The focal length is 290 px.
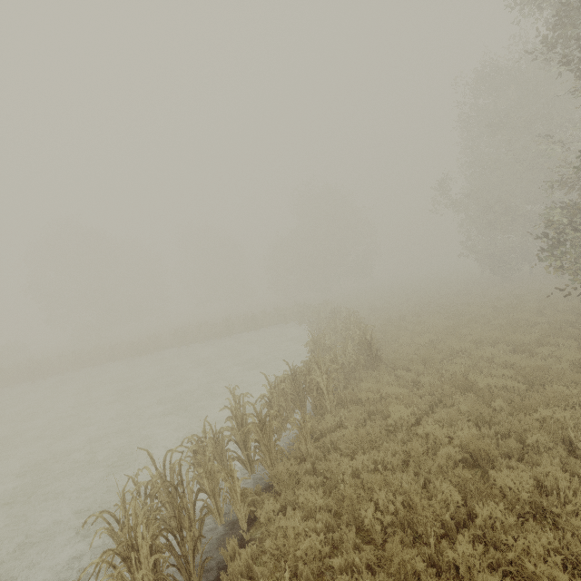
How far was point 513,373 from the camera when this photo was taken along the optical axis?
28.5ft

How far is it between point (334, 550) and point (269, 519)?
145cm

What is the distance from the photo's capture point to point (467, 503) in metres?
4.84

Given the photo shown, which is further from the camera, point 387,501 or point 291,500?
point 291,500

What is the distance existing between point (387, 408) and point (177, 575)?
19.0 feet

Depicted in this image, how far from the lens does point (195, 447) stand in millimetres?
6906

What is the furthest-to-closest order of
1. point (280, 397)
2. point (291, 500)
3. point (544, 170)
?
point (544, 170) → point (280, 397) → point (291, 500)

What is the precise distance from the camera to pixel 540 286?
72.8 feet

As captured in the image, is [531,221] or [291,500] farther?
[531,221]

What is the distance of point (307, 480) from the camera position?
6.17 metres

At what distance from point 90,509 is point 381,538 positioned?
24.3 feet

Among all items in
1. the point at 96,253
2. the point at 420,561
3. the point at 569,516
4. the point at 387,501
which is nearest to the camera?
the point at 420,561

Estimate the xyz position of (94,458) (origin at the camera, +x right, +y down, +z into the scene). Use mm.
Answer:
(-6966, 5996, 10344)

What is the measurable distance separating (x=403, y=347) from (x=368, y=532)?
9.68 metres

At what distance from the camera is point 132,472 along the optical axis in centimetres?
892

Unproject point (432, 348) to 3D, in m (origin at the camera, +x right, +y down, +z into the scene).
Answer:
(5.73, 2.32, 11.71)

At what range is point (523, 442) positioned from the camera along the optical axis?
6316mm

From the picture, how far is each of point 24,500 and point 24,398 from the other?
15.5 meters

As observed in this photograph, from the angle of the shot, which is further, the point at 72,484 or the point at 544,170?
the point at 544,170
